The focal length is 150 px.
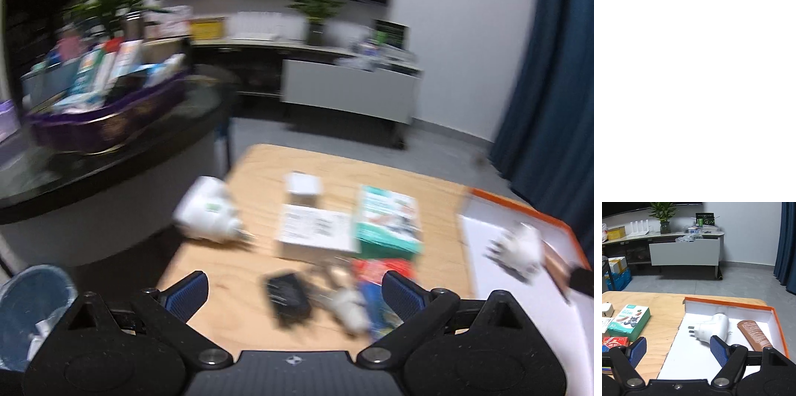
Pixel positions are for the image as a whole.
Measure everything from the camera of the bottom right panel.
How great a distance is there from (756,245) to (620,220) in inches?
64.93

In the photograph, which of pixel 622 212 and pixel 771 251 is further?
pixel 771 251

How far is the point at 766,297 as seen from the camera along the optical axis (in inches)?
47.83

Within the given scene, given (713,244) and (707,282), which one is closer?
(713,244)

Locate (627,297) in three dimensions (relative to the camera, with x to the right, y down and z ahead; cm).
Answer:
(-24.0, -0.4, 45.8)

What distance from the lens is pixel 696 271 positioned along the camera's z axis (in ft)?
5.293

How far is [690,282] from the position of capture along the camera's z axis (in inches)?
55.15

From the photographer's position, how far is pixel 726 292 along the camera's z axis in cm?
127.0

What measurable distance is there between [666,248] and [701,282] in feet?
1.504

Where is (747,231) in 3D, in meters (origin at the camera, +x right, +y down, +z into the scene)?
(0.575, -0.765, 1.508)

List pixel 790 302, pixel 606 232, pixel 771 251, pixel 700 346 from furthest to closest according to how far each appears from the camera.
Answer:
1. pixel 771 251
2. pixel 606 232
3. pixel 790 302
4. pixel 700 346

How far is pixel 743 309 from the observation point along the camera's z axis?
1.164 feet

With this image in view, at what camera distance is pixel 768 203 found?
1.274 metres

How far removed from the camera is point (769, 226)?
143.1 cm

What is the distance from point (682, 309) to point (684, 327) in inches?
2.86

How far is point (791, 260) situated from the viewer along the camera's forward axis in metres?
1.274

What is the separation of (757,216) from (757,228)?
138 millimetres

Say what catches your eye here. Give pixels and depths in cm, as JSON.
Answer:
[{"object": "counter", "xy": [661, 303], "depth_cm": 43.3}, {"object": "white adapter", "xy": [714, 329], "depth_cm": 27.6}, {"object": "brown tube", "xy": [754, 335], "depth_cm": 29.1}, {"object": "green box", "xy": [629, 322], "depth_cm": 31.1}, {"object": "orange tray", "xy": [727, 303], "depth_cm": 35.6}, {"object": "white cube", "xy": [605, 310], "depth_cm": 35.4}]
